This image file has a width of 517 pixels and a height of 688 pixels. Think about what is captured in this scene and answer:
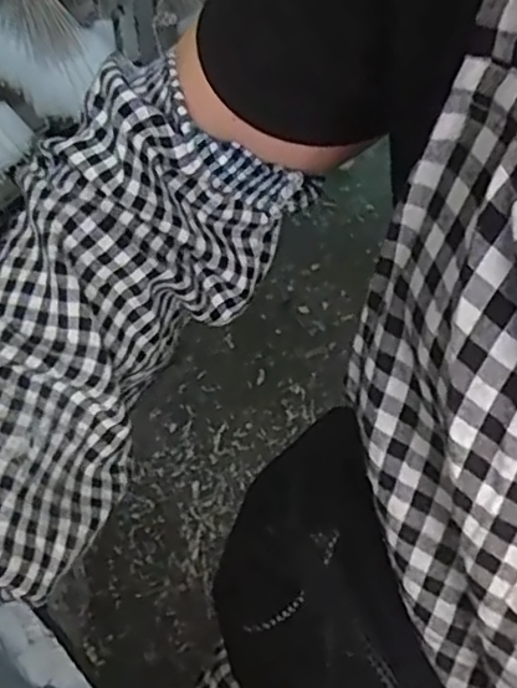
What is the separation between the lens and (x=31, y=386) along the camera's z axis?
0.302m

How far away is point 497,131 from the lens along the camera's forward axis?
215mm

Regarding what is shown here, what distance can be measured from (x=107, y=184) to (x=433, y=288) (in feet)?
0.520

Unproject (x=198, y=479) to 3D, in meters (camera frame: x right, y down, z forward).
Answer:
(-0.098, 0.222, 1.179)

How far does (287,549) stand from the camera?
0.429m

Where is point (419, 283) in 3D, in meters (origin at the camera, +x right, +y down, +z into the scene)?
(0.053, -0.020, 0.248)

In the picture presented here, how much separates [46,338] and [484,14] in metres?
0.200

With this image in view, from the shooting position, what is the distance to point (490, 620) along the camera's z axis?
0.864ft

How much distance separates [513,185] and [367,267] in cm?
124.8

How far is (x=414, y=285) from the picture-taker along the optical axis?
25.2cm

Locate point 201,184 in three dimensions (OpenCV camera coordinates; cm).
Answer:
(-2.6, -7.4, 34.0)

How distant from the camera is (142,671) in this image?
0.979 m

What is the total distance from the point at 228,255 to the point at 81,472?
0.413ft

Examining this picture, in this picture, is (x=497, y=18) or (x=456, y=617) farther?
(x=456, y=617)

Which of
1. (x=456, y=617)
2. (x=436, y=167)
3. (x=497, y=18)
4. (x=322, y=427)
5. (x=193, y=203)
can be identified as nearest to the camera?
(x=497, y=18)

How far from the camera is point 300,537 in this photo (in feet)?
1.400

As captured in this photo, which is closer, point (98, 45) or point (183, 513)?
point (98, 45)

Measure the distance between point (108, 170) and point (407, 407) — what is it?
0.166 metres

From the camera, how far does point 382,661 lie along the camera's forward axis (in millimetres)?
362

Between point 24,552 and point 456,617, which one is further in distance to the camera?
point 456,617

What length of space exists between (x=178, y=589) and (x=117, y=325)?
0.825 meters

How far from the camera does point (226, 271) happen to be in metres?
0.358

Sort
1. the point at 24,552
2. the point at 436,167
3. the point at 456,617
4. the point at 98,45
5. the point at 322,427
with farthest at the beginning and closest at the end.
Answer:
the point at 98,45
the point at 322,427
the point at 456,617
the point at 24,552
the point at 436,167
